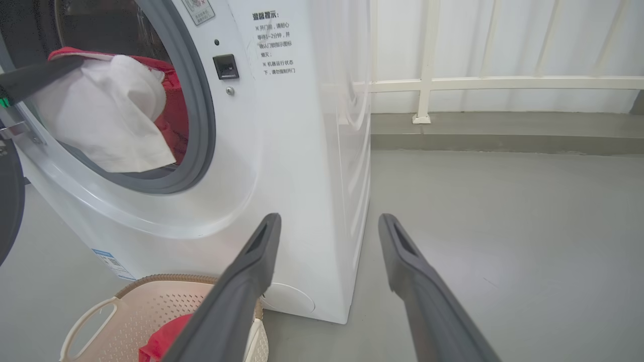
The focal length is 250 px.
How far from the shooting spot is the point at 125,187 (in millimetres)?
417

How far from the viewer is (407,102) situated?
113.2 centimetres

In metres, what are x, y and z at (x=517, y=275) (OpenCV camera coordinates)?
(0.435, 0.164, 0.530)

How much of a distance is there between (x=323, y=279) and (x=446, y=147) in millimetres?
869

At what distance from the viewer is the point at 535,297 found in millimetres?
485

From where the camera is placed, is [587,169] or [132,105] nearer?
[132,105]

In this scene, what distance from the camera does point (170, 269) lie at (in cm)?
51.2

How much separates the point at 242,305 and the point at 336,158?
23.8cm

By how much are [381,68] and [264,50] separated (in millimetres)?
1012

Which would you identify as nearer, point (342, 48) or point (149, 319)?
point (342, 48)

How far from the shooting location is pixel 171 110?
328 mm

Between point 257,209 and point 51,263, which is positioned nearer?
point 257,209

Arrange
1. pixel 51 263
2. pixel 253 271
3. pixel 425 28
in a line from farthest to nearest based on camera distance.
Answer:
pixel 425 28 > pixel 51 263 > pixel 253 271

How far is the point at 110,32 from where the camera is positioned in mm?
518

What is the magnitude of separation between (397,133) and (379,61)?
12.71 inches

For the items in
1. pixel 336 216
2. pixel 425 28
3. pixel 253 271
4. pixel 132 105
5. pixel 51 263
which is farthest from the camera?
pixel 425 28

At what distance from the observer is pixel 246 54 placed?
0.702 feet

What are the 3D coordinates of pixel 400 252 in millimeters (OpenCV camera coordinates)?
(28, 18, 84)

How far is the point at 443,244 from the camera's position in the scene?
2.062 feet

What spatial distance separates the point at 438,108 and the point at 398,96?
8.05 inches

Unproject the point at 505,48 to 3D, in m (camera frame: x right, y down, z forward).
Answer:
(0.712, -0.586, 0.914)

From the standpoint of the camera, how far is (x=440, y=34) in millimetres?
945

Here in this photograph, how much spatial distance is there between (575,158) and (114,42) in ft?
4.714
